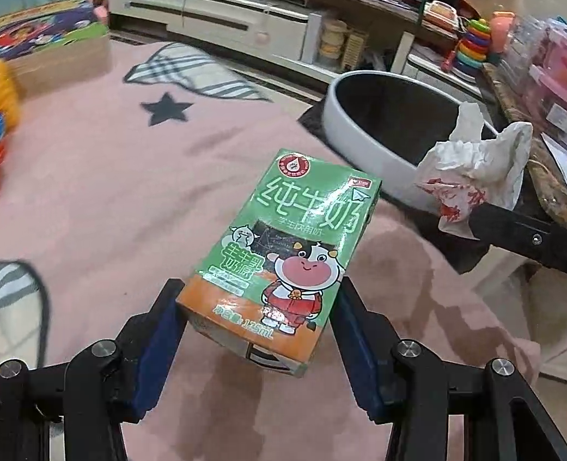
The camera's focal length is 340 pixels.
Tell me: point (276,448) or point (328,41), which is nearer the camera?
Point (276,448)
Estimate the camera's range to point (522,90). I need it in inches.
Approx. 24.0in
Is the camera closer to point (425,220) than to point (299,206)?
No
